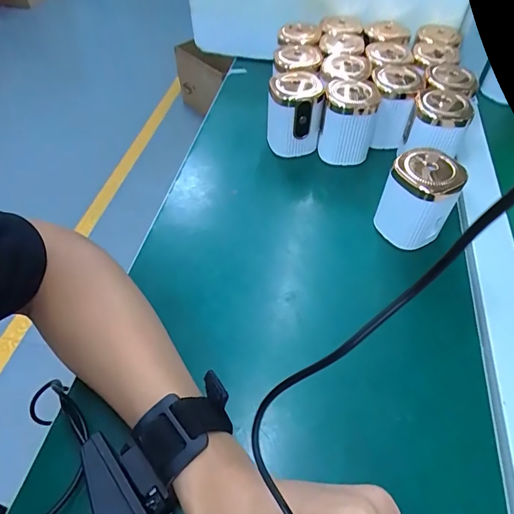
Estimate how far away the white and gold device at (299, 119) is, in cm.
44.9
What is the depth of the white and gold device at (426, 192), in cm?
35.5
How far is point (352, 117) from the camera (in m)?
0.411
